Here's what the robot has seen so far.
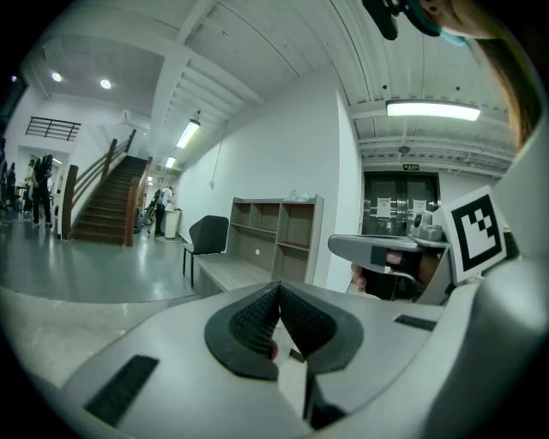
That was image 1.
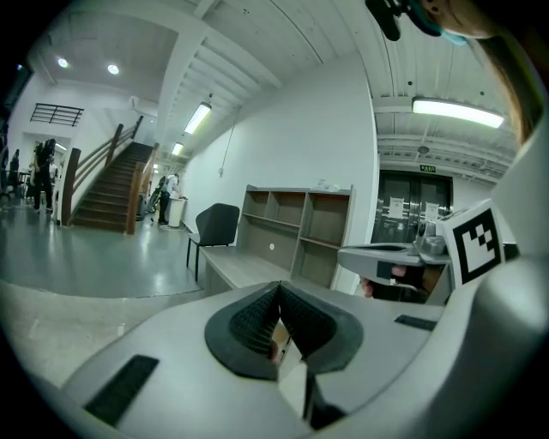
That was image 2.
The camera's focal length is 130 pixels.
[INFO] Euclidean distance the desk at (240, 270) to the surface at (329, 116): 1.274 metres.
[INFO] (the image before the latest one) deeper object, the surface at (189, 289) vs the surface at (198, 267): The surface at (198, 267).
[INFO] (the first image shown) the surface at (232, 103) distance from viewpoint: 1.627 metres.
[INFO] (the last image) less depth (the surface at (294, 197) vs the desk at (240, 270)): The desk at (240, 270).
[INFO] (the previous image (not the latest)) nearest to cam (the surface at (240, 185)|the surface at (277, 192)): The surface at (277, 192).
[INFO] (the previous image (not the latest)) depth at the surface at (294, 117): 1.030 metres.
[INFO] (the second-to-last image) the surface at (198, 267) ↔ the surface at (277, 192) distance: 1.628 metres.
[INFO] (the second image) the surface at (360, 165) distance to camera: 0.666 metres.
